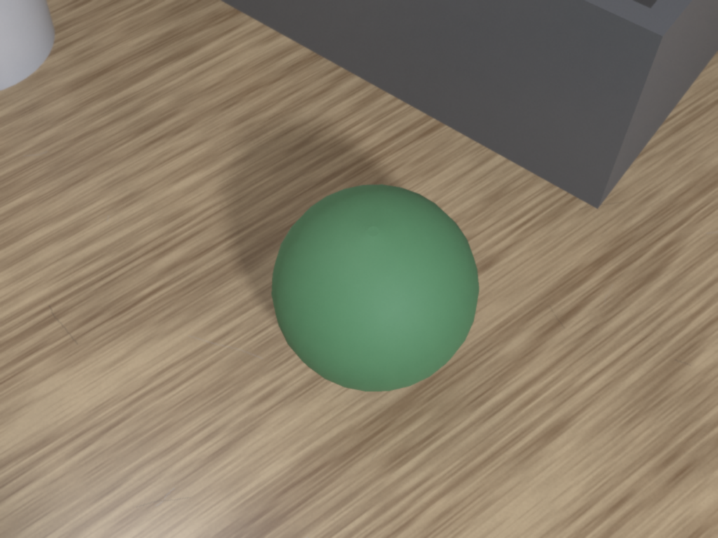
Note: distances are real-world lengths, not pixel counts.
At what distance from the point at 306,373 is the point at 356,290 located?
0.055 metres

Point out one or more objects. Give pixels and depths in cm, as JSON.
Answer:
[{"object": "ball", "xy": [375, 288], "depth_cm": 20.0}]

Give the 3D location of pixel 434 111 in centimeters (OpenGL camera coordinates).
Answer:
(2.7, 5.6, -29.2)

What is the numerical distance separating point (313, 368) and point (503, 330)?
0.214ft

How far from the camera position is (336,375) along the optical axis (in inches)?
8.43

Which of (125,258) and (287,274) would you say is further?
(125,258)

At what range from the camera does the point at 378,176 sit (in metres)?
0.283

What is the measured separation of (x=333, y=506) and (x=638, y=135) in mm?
147

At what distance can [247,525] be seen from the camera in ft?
0.736

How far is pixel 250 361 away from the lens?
249 millimetres

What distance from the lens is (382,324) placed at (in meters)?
0.201

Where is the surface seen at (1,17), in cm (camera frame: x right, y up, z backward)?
(-12.3, 8.7, -28.4)

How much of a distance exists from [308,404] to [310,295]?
0.162 ft

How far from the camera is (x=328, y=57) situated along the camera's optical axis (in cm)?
31.0

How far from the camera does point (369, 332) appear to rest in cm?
20.2

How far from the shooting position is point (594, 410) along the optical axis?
0.238 meters

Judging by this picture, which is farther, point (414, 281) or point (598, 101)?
point (598, 101)

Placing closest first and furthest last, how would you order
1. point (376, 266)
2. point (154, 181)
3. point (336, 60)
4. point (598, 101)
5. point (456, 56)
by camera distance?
point (376, 266)
point (598, 101)
point (456, 56)
point (154, 181)
point (336, 60)
